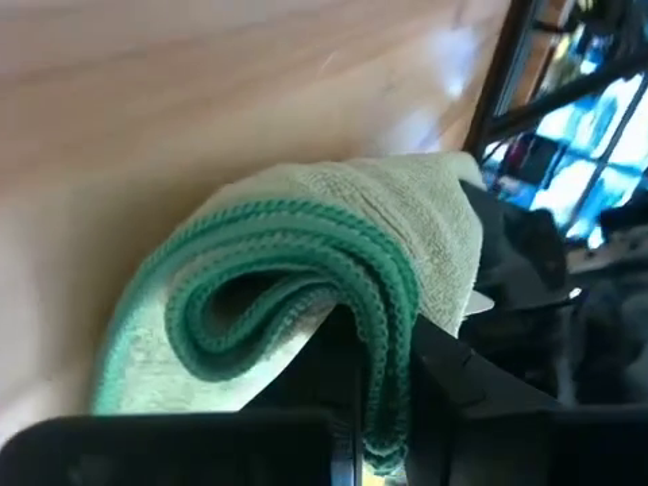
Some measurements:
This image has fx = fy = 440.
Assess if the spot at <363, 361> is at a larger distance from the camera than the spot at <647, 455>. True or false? True
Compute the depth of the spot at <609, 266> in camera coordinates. The camera is separated from the spot at <609, 266> by 230mm.
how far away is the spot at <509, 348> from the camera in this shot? The spot at <509, 348> sits 235mm from the camera.
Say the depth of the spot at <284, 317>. The spot at <284, 317> sits 94mm from the camera.
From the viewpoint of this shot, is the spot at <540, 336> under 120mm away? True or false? False
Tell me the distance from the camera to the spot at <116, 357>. Judging by eye, the spot at <116, 357> is 97mm from the camera.
